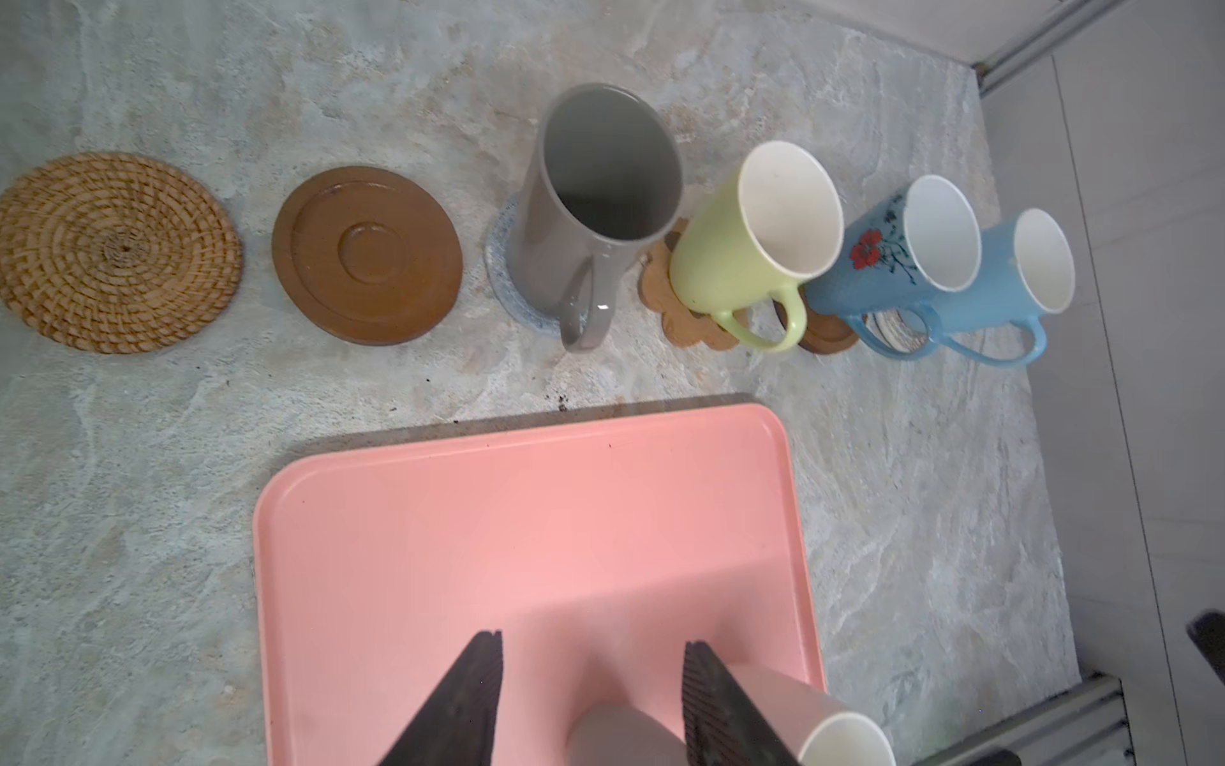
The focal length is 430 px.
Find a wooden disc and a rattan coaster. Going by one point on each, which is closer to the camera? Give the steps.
Wooden disc: at (367, 256), depth ≈ 28.2 cm
Rattan coaster: at (121, 248), depth ≈ 24.0 cm
Depths: 24.0 < 28.2
Answer: rattan coaster
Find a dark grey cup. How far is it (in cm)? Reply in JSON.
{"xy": [614, 157], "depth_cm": 25.1}
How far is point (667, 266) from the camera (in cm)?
36.2
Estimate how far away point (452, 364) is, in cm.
29.9
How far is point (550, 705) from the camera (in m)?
0.295
